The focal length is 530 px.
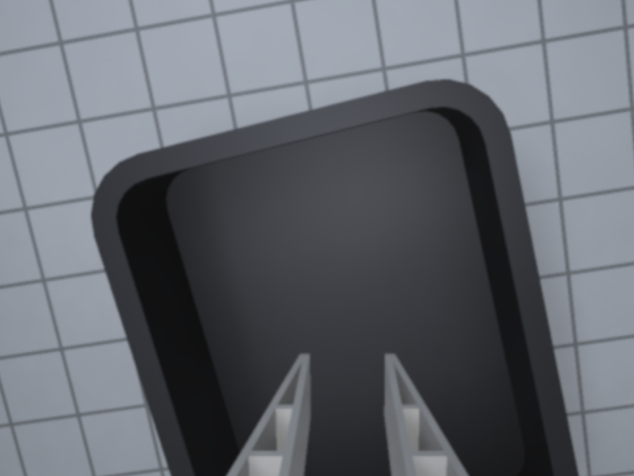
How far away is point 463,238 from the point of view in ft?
0.664

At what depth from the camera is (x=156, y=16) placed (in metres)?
0.198

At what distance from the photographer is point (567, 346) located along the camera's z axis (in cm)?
21.1

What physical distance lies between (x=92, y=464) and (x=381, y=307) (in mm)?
142

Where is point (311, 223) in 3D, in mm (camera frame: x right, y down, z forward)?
(-2, -6, 206)

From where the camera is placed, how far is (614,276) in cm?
20.4

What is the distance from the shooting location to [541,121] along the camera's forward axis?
0.194 m

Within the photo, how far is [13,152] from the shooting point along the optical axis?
0.213 m

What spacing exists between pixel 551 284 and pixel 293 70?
130mm

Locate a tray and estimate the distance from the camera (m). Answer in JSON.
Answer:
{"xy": [344, 294], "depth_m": 0.211}

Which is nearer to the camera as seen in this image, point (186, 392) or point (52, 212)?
point (186, 392)

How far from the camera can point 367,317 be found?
21.2cm

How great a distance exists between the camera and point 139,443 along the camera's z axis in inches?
9.22

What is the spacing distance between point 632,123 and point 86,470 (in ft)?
0.860

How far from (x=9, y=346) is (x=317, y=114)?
0.167m

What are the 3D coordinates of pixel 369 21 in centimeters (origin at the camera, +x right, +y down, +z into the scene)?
(1.9, -8.0, 19.2)
